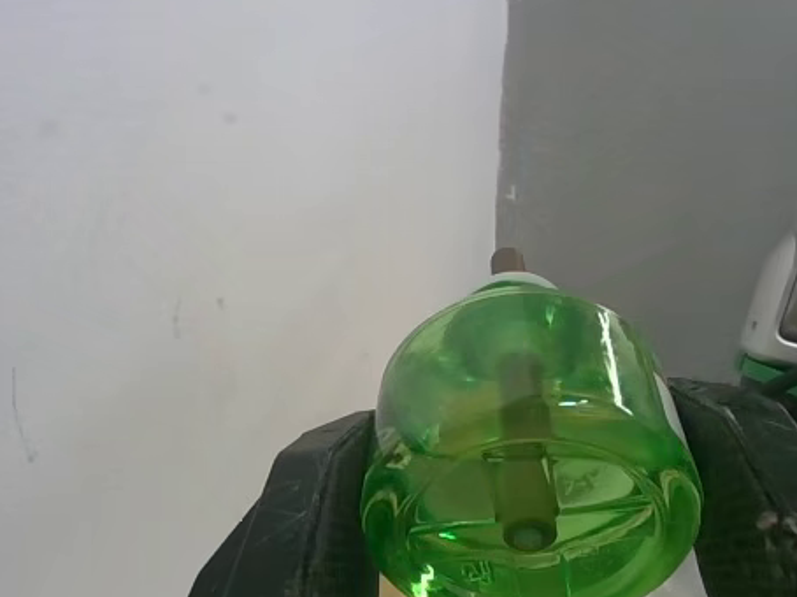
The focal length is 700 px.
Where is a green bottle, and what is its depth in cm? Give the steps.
Position in the image: (531, 496)
Endpoints: (363, 512), (671, 404)
Size in the image = √((671 − 363)² + (512 − 404)²) = 326 px
Actual size ≈ 4.2 cm
Distance from the camera = focal length × actual size / size in the image = 700 × 4.2 / 326 = 9.0 cm
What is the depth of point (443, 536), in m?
0.090
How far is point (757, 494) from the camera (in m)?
0.071
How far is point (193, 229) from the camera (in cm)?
31.8
